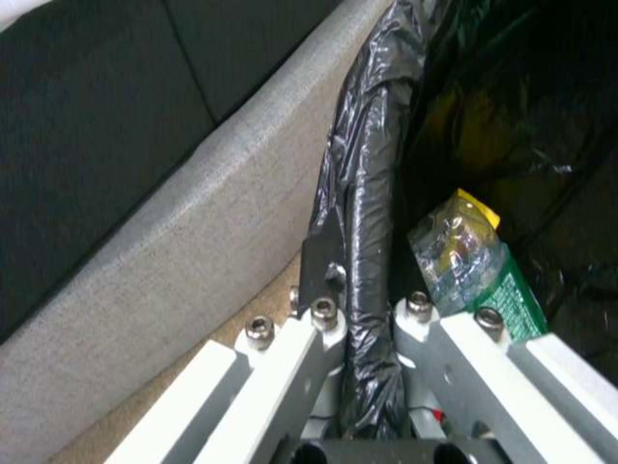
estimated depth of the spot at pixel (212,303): 38 cm
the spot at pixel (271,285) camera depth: 43 cm
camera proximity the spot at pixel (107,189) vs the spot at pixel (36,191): The spot at pixel (36,191)
